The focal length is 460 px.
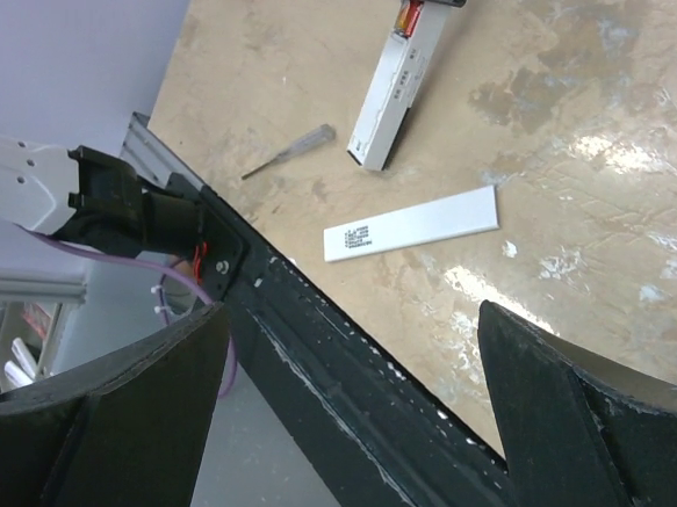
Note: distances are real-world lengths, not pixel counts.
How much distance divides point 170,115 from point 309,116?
0.977 feet

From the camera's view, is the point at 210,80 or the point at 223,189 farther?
the point at 210,80

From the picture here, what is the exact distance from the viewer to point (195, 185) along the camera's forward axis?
55.2cm

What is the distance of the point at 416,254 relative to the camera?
32.3 centimetres

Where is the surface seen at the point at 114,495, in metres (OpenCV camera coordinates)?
(-0.040, 0.043, 0.081)

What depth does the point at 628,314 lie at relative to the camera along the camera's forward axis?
0.745 ft

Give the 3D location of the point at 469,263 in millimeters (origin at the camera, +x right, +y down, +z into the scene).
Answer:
(85, 7, 293)

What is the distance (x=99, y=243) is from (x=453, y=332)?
326 millimetres

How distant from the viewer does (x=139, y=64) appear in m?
0.668

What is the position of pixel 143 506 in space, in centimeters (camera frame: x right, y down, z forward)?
(-3.9, 5.1, 9.2)

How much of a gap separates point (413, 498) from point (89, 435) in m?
0.270

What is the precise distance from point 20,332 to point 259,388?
2.851 feet

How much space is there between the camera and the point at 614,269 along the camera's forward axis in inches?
9.20

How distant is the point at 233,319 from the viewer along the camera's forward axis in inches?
17.93

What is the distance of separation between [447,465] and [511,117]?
223 millimetres

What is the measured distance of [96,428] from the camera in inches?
3.00

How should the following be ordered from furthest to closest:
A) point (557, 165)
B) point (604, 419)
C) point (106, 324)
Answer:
1. point (106, 324)
2. point (557, 165)
3. point (604, 419)

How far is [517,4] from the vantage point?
29.1cm

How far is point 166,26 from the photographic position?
0.659m

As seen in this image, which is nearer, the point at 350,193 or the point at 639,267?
the point at 639,267

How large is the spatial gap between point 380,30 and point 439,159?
0.134 metres

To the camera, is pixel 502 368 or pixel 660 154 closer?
pixel 502 368

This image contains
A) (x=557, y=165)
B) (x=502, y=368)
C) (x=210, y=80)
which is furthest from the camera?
(x=210, y=80)
